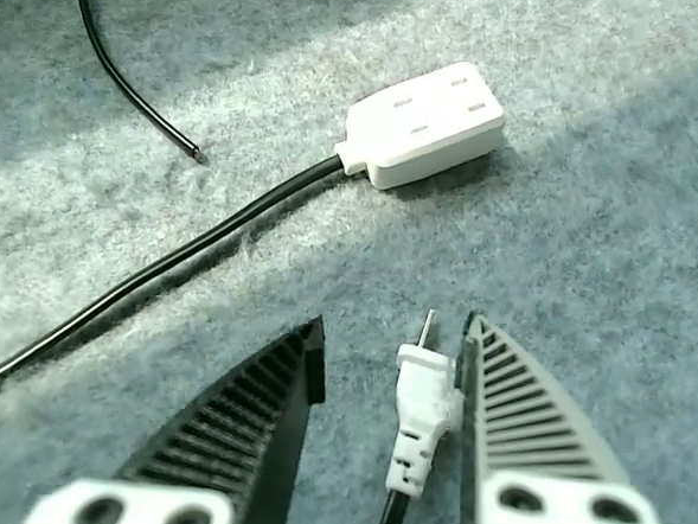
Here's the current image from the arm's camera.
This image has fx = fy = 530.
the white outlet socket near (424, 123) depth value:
0.180 meters
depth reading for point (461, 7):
0.238 meters
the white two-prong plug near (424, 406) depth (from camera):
0.146 meters
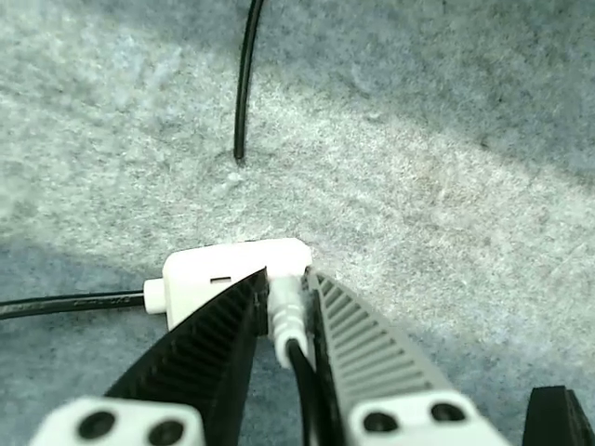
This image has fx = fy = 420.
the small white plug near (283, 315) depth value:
0.119 meters
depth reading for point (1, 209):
0.149 meters
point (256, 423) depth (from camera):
0.179 meters
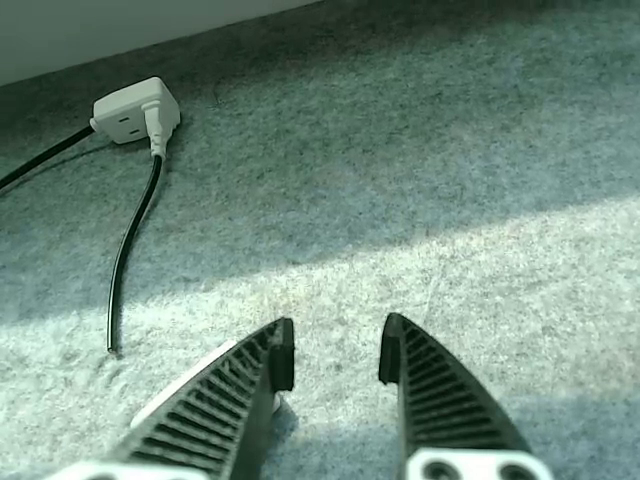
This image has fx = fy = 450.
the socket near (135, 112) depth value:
0.287 meters
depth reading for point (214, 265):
0.218 meters
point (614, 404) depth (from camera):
0.151 meters
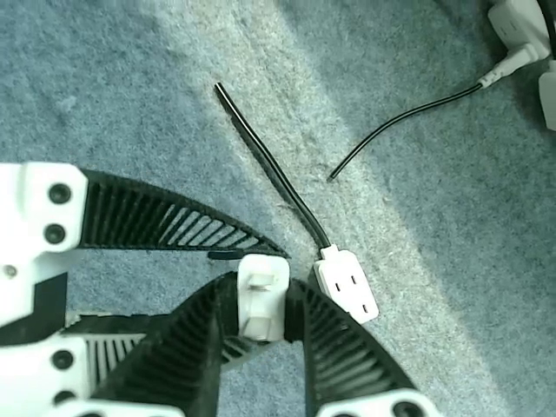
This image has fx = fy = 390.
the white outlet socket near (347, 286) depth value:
0.260 meters
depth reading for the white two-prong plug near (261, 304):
0.110 meters
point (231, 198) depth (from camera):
0.258 meters
